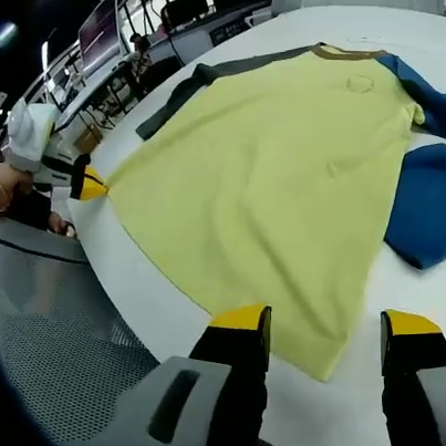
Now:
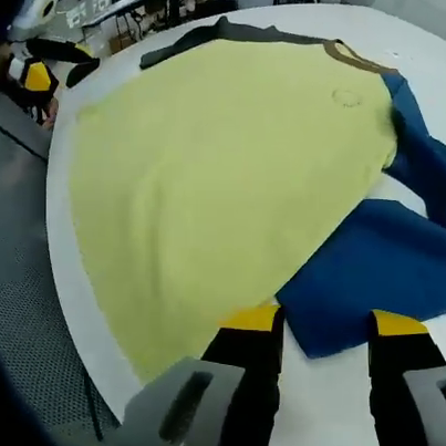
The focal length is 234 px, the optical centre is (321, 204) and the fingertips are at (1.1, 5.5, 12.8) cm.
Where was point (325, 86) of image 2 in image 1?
[337, 82]
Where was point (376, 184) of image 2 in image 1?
[411, 141]
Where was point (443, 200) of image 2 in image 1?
out of view
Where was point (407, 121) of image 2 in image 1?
[420, 86]
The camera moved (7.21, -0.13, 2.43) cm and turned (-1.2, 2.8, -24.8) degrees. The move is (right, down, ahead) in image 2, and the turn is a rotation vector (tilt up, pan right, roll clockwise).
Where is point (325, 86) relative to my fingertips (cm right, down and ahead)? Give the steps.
Match in image 1: (337, 82)
Lens distortion: too large to triangulate
Depth ≈ 24.3 cm
Right of the camera ≈ 0.5 cm
Down from the camera ≈ -13.5 cm
Offset = (right, down, depth) − fingertips = (0.5, -13.5, 24.3) − (1.1, 5.5, 12.8) = (-0.6, -19.0, 11.5) cm
Between the fingers? no
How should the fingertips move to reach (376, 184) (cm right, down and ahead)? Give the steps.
Match in image 1: (411, 141)
Lens distortion: too large to triangulate
Depth ≈ 17.9 cm
Right of the camera = (x − centre x) × depth ÷ focal length = (376 − 321) × 17.9 ÷ 234 = 4.2 cm
Down from the camera = (y − centre y) × depth ÷ focal length = (184 − 204) × 17.9 ÷ 234 = -1.5 cm
Offset = (right, down, depth) − fingertips = (4.2, -1.5, 17.9) − (1.1, 5.5, 12.8) = (3.1, -7.0, 5.1) cm
Between the fingers? no
